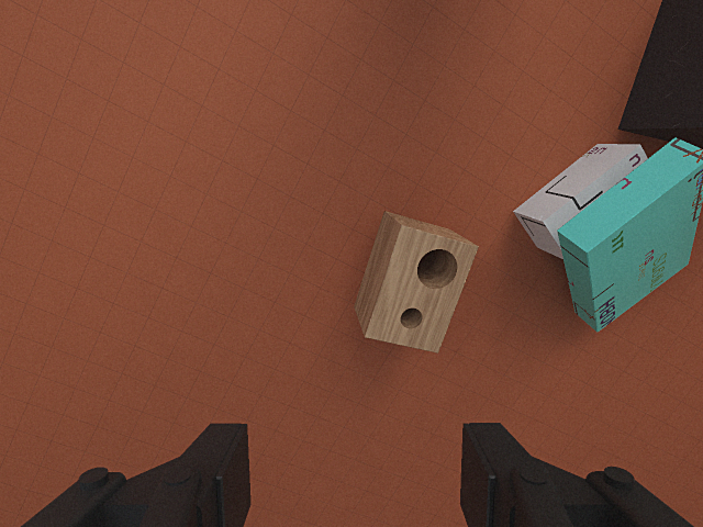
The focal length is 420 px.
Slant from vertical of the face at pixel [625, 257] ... 60 deg
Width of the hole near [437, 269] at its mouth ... 2.3 centimetres
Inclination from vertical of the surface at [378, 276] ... 0 deg
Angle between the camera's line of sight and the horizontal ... 72 deg
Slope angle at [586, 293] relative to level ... 90 deg
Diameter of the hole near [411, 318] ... 1.3 centimetres
